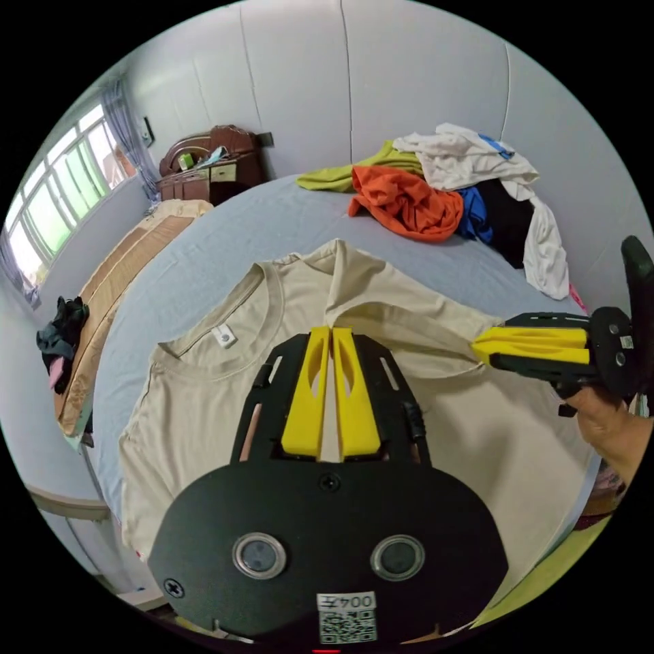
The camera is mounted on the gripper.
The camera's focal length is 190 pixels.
Where along the depth axis is the spot at pixel (318, 287), counting from the camera? Reply in plain English.

Depth: 0.306 m.

What distance separates the spot at pixel (420, 182) from the camera? Reply in plain English.

Somewhere near 0.306 m.

What's the camera depth reading for the spot at pixel (479, 381)? Reply in plain English.

It's about 0.220 m away.

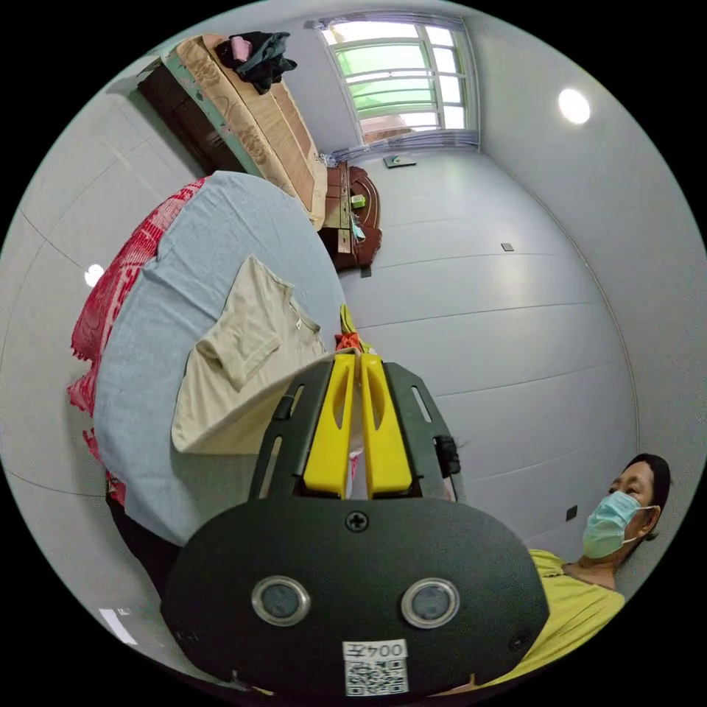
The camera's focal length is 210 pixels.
Where along the depth axis is the spot at pixel (458, 516), counting from the camera? Reply in plain English.

Depth: 0.045 m.

What distance separates the spot at pixel (199, 247) from the camera? Reply in plain English.

Somewhere near 0.300 m.

What's the camera depth reading for the spot at pixel (216, 418)? Reply in plain English.

It's about 0.318 m away.

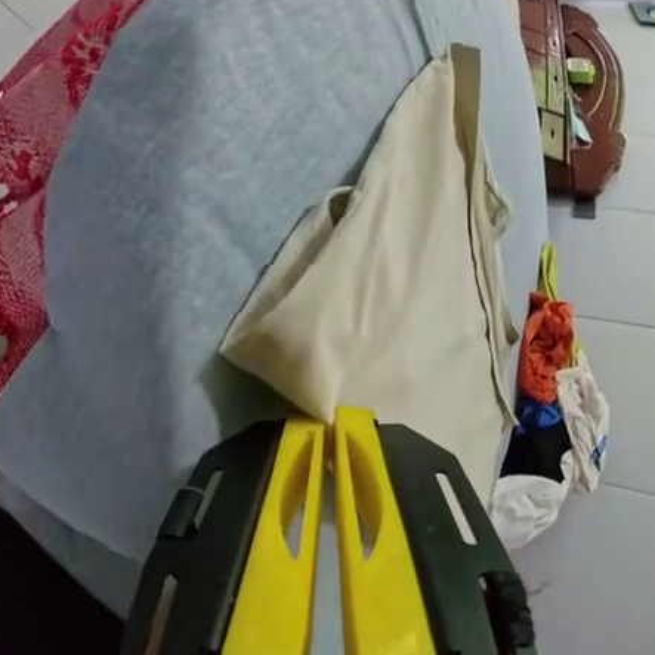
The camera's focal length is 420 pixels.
Where along the depth axis is the spot at pixel (209, 83), counting from the camera? Reply in plain English.

Depth: 0.143 m.

What distance separates the spot at pixel (8, 119) from the camera? Reply in plain English.

Somewhere near 0.239 m.

What's the camera depth reading for the spot at pixel (587, 577)? Reply in plain English.

It's about 0.980 m away.

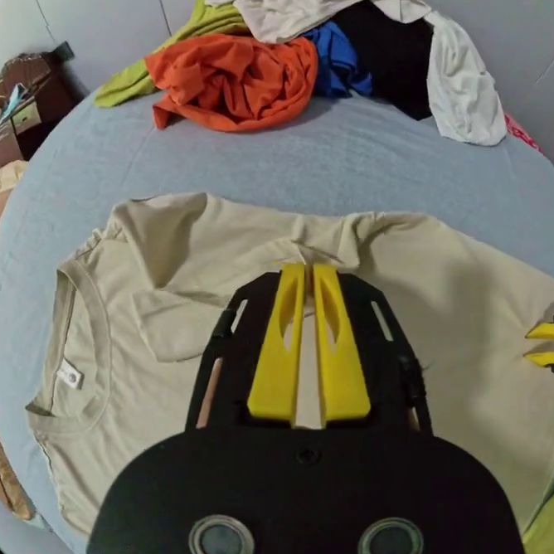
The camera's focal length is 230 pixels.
Where along the depth axis is the spot at pixel (434, 211), counting from the camera? Reply in plain English.

Depth: 0.250 m.

What distance separates the spot at pixel (268, 235) from the camera? Reply in plain English.

Somewhere near 0.249 m.

What's the camera depth reading for the spot at pixel (174, 169)? Reply in plain English.

It's about 0.298 m away.

